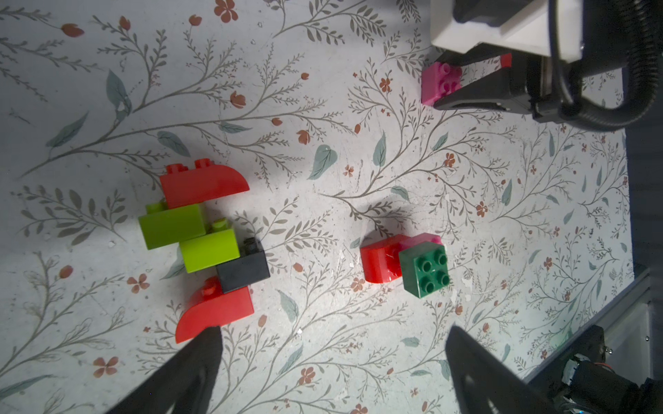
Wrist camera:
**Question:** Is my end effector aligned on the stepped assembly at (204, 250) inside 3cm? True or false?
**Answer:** false

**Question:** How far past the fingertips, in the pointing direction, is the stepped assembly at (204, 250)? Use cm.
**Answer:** 5.5cm

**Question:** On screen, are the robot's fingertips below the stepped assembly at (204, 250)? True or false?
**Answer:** true

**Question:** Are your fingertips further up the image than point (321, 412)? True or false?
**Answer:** true

